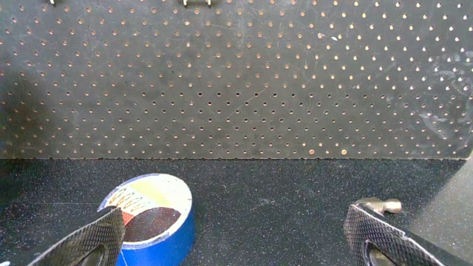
Query: Side of the pegboard at pixel (259, 89) with respect to the end effector: left or right?
Result: right
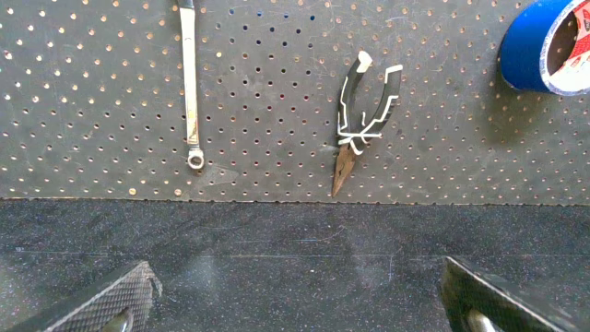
Query: Side of the silver wrench at pixel (192, 83) with respect to the end effector: left or right?
Result: left
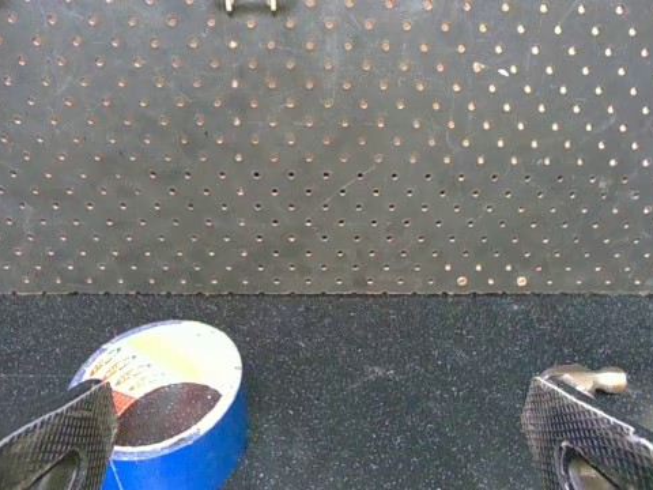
Query: Side of the small hammer at pixel (585, 377) with respect to the end effector: left or right?
Result: right
